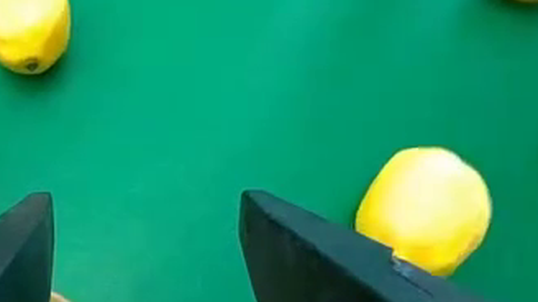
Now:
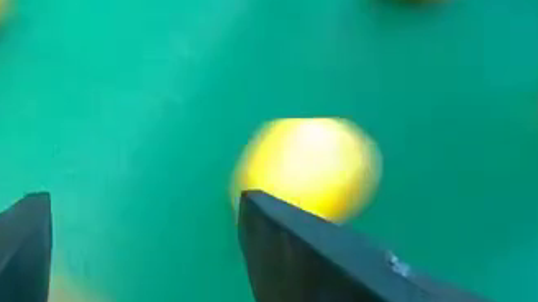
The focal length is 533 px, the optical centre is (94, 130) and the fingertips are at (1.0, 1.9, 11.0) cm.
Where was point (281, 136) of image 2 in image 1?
[390, 173]
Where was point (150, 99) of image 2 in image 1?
[236, 131]
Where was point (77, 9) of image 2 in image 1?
[158, 35]
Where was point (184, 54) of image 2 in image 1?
[272, 80]
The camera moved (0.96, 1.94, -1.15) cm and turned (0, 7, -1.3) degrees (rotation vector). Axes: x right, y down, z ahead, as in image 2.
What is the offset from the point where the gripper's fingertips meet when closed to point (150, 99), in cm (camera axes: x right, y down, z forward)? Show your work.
Same point in image 1: (236, 131)
Lens distortion: small
With the camera's turn undone = (236, 131) rotated by (0, -7, 1.3) degrees = (168, 133)
Parallax in y = 133 - 99 = 34 px
Pixels from centre = 133 - 130 = 3 px
Depth = (focal length * move down - pixels from centre * move ahead) / parallax = (533 * 1.94 - 3 * (-1.15)) / 34 = (1034.02 - (-3.45)) / 34 = 1037.47 / 34 = 30.5 cm
Right of the camera = (x - centre x) * depth / focal length = (150 - 94) * 30.5 / 533 = 3.2 cm
Down from the camera = (y - centre y) * depth / focal length = (99 - 130) * 30.5 / 533 = -1.8 cm
Offset = (right, down, depth) - fingertips = (3.2, -1.8, 30.5) - (1.0, 1.9, 11.0) = (2.2, -3.7, 19.5) cm
If I closed now, would that point be between the fingertips? no
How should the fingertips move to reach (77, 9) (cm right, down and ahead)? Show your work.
Same point in image 1: (158, 35)
Lens distortion: small
With the camera's turn undone = (158, 35) rotated by (0, -7, 1.3) degrees = (95, 36)
Parallax in y = 36 - 9 = 27 px
Pixels from centre = 36 - 130 = -94 px
Depth = (focal length * move down - pixels from centre * move ahead) / parallax = (533 * 1.94 - (-94) * (-1.15)) / 27 = (1034.02 - 108.1) / 27 = 925.92 / 27 = 34.3 cm
Right of the camera = (x - centre x) * depth / focal length = (77 - 94) * 34.3 / 533 = -1.1 cm
Down from the camera = (y - centre y) * depth / focal length = (9 - 130) * 34.3 / 533 = -7.8 cm
Offset = (right, down, depth) - fingertips = (-1.1, -7.8, 34.3) - (1.0, 1.9, 11.0) = (-2.1, -9.7, 23.3) cm
If I closed now, would that point be between the fingertips? no
